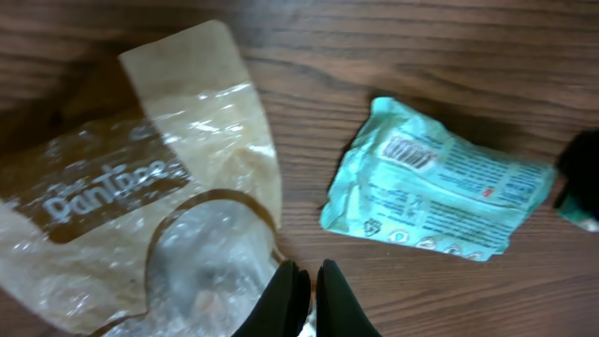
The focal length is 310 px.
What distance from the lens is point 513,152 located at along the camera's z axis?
20.0 cm

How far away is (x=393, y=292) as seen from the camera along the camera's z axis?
0.231 meters

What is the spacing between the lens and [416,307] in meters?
0.244

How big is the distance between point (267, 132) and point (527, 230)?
22.5 cm

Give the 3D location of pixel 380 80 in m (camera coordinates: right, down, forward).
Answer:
(0.042, -0.046, 0.159)

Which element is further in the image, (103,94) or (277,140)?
(277,140)

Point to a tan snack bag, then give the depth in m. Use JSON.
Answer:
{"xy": [141, 178], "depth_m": 0.138}

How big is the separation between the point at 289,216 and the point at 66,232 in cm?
11.0

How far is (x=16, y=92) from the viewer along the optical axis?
0.412ft

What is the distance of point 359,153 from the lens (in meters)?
0.166

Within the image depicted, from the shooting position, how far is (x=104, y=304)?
151 millimetres

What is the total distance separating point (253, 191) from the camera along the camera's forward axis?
159 millimetres

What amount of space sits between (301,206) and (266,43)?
0.091m

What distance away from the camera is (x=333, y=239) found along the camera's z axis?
19.6 cm

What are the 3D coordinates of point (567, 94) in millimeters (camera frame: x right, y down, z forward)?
(169, -48, 190)

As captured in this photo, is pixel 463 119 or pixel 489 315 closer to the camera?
pixel 463 119

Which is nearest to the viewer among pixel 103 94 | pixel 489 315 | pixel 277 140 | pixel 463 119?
pixel 103 94

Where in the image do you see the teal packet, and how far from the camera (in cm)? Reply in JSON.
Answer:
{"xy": [435, 191], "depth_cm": 16.5}

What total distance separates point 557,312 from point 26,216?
0.427 metres
